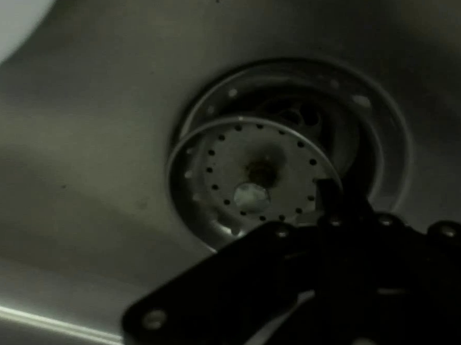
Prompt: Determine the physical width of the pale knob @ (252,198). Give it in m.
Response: 0.017 m

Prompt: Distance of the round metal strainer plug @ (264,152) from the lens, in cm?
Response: 16.8 cm

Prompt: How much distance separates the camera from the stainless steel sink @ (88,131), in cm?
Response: 18.5 cm

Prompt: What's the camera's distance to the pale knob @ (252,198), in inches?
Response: 6.9 in

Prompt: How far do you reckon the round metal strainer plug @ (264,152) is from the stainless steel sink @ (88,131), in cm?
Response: 8.8 cm

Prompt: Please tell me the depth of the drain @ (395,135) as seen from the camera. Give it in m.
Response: 0.179 m

